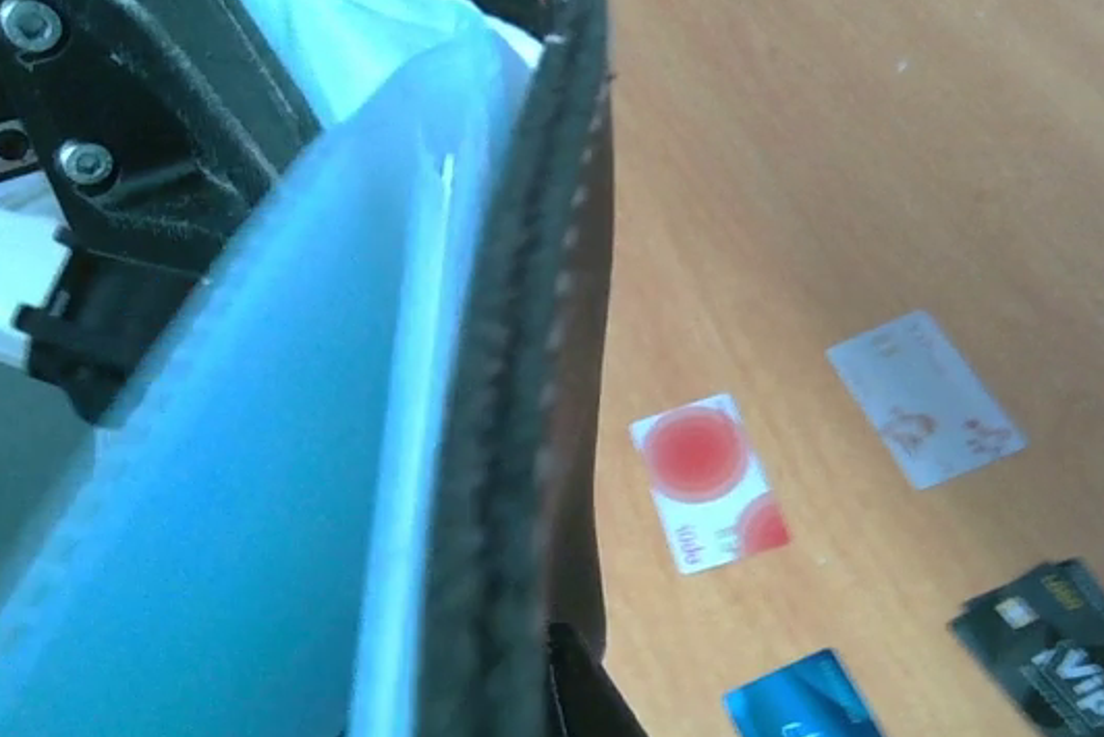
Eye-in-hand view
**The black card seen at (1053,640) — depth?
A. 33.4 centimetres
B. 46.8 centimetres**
A

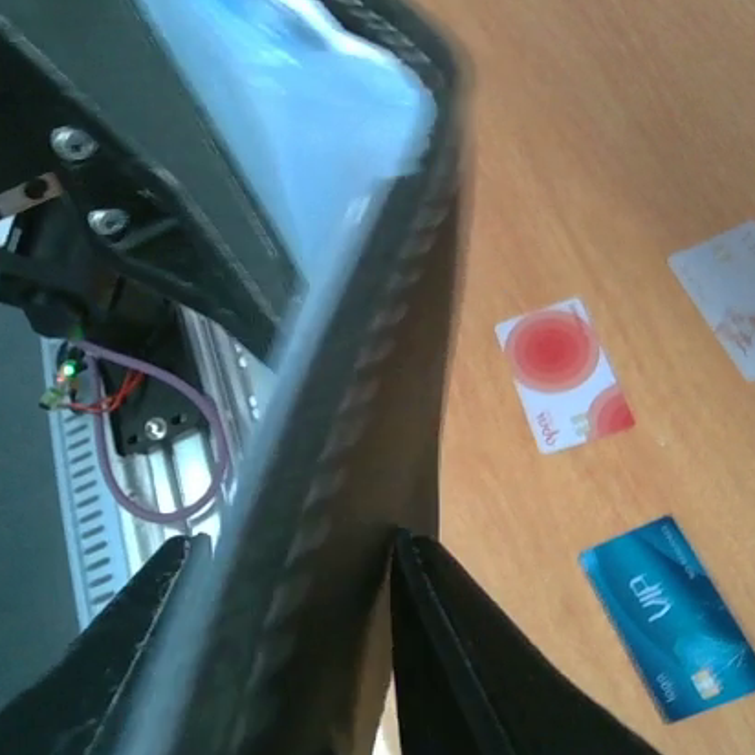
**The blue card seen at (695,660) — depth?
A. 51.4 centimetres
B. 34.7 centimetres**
B

